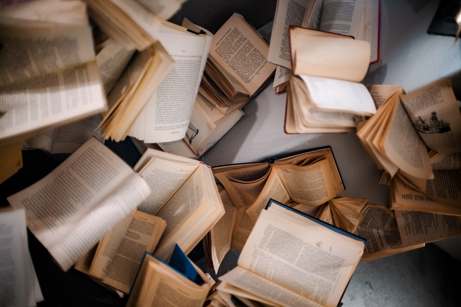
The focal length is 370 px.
Prompt: How far into the scene is the open book located at (80, 201), counting from the camera (centimetres)?
Response: 66.4

